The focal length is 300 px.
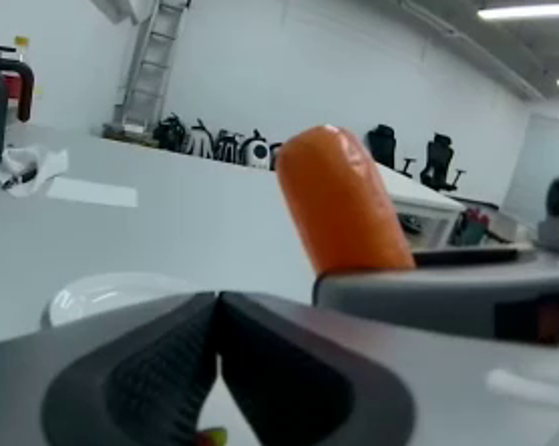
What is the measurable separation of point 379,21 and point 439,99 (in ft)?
5.603

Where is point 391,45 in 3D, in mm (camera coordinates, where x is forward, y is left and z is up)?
(3844, -1706, 2409)

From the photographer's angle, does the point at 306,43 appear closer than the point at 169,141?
No

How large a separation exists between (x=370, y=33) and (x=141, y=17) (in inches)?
119.12

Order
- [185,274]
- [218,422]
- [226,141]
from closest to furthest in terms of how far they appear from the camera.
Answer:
[218,422] < [185,274] < [226,141]

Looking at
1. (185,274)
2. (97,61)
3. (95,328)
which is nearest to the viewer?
(95,328)

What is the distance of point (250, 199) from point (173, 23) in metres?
3.068

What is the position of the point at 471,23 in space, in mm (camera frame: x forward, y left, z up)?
(3929, -3233, 2884)

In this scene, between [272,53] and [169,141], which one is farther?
[272,53]

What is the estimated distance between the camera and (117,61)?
2320mm

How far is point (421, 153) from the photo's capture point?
481.6 cm

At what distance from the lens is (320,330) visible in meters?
0.083

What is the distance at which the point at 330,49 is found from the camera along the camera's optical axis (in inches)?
138.21

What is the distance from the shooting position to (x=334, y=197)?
0.125m

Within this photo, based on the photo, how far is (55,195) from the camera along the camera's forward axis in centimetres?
38.4

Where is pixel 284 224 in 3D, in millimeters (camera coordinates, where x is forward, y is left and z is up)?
(600, -10, -2)

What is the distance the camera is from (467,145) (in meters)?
5.235

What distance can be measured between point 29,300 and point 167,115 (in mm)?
3264

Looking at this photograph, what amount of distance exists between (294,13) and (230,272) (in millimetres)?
3761

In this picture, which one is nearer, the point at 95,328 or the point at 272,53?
the point at 95,328

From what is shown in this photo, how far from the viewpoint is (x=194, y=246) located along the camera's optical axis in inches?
16.69

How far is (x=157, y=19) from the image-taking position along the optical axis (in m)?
2.569

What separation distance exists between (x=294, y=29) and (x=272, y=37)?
318 mm
